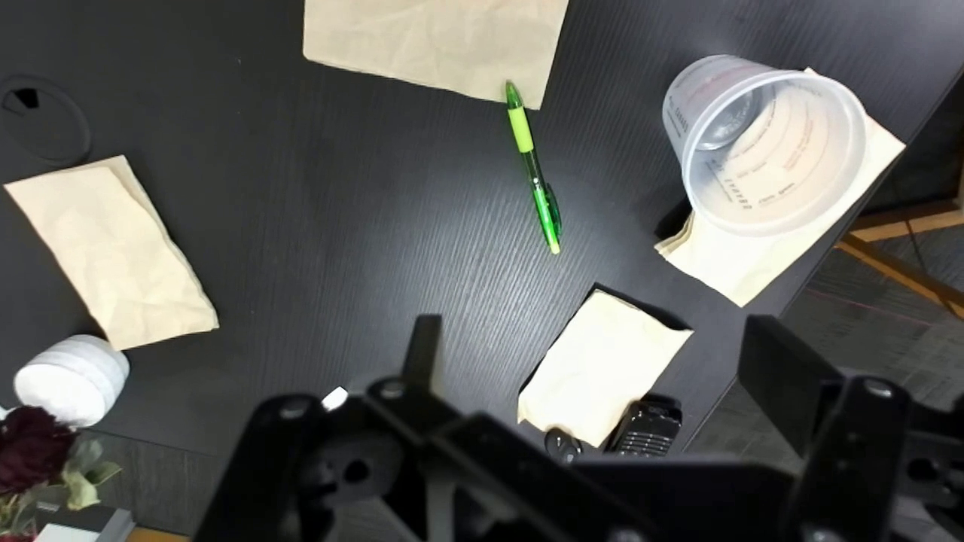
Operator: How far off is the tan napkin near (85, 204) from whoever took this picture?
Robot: 17.5 inches
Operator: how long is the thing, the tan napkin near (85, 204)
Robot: 6.5 inches
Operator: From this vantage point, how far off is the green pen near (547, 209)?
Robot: 16.9 inches
